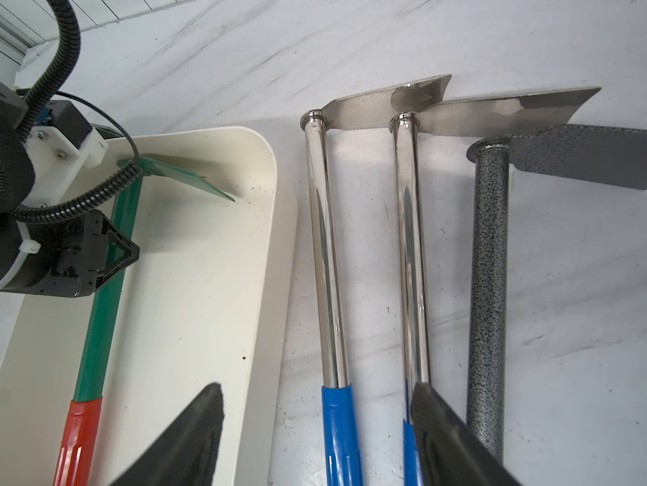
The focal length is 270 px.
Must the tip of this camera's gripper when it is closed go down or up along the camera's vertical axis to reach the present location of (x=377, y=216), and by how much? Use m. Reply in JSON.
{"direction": "up", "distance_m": 0.075}

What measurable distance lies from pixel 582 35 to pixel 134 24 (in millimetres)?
637

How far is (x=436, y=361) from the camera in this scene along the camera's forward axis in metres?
0.22

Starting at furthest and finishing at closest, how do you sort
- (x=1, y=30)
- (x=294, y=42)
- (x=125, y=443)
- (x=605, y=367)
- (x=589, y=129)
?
(x=1, y=30) > (x=294, y=42) > (x=125, y=443) > (x=605, y=367) > (x=589, y=129)

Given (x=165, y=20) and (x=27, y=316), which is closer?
(x=27, y=316)

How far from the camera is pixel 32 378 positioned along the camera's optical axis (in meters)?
0.26

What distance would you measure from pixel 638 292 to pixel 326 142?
0.27 meters

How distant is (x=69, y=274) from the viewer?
198mm

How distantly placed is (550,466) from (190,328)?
1.049 ft

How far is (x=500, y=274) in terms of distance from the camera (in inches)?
7.76

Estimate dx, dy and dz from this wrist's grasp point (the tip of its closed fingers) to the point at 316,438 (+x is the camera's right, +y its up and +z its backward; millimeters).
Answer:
(-5, -105, -138)

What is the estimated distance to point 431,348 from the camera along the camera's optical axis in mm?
227

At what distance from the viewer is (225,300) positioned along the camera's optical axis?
0.28 metres

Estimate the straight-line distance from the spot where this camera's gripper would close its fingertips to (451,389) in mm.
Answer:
169

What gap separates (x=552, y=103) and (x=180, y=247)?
1.207 ft

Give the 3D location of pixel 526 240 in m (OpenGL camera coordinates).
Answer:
(0.168, 0.002, -0.228)

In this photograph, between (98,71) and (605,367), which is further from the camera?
(98,71)

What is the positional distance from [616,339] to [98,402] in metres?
0.45

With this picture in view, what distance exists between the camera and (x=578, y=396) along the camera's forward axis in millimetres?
195

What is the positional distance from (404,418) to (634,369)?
15.9cm

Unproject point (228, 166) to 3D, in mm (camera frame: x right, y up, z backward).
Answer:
(-105, 79, -300)

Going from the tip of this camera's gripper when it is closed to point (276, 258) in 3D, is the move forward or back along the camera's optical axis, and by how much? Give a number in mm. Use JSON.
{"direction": "forward", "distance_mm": 122}

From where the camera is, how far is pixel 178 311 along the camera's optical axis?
29.5cm

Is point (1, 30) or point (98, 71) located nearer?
point (98, 71)

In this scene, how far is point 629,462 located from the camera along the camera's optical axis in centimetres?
18.1

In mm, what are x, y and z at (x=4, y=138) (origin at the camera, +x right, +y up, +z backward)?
(-155, 48, -129)

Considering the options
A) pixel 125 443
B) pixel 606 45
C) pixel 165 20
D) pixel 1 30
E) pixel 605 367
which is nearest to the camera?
pixel 605 367
